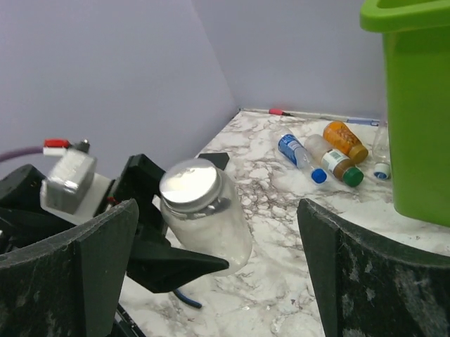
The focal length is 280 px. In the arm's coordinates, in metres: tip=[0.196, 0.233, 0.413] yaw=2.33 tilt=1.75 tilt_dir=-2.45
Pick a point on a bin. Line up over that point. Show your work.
Bin: at (415, 26)
Spot straight below the gripper: below the image
Error right in the image ≈ 0.203 m
Error up in the image ≈ 0.201 m
Image right, in the arm's axes = (cos(yaw), sin(yaw)) = (cos(2.33), sin(2.33)) = (-0.688, 0.725)
Image up, in the arm's axes = (-sin(yaw), cos(yaw)) = (-0.725, -0.688)
Move = error right * image right + error up * image up = 0.203 * (-0.688, 0.725) + 0.201 * (-0.725, -0.688) = (-0.285, 0.009) m
New position = tip + move = (0.196, 0.233) + (-0.285, 0.009) = (-0.089, 0.242) m
Length of the move = sqrt((-0.285)^2 + 0.009^2) = 0.285 m
Lined up before the move (within 0.02 m)? 0.285 >= 0.02, so no
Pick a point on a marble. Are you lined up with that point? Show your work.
Marble: at (266, 300)
Spot straight below the gripper: below the image
Error right in the image ≈ -0.069 m
Error up in the image ≈ 0.138 m
Image right, in the arm's axes = (cos(yaw), sin(yaw)) = (cos(2.33), sin(2.33)) = (-0.688, 0.725)
Image up, in the arm's axes = (-sin(yaw), cos(yaw)) = (-0.725, -0.688)
Move = error right * image right + error up * image up = -0.069 * (-0.688, 0.725) + 0.138 * (-0.725, -0.688) = (-0.053, -0.145) m
New position = tip + move = (0.196, 0.233) + (-0.053, -0.145) = (0.143, 0.088) m
Length of the move = sqrt((-0.053)^2 + (-0.145)^2) = 0.154 m
Lined up (within 0.02 m)? 0.154 >= 0.02, so no
